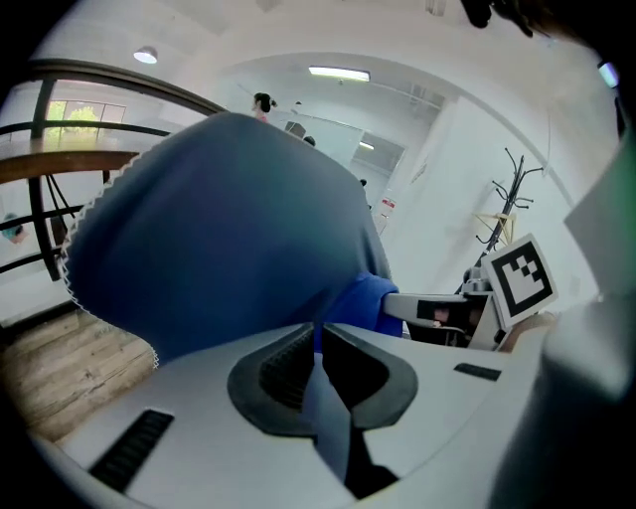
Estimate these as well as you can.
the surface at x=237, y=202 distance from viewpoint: 5.7 in.
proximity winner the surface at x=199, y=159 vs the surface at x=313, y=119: The surface at x=199, y=159.
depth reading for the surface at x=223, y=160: 5.0 in.
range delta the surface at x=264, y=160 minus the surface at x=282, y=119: -111.5 in.
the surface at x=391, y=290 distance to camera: 6.9 in.
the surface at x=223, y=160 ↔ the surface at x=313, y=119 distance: 155.7 in.
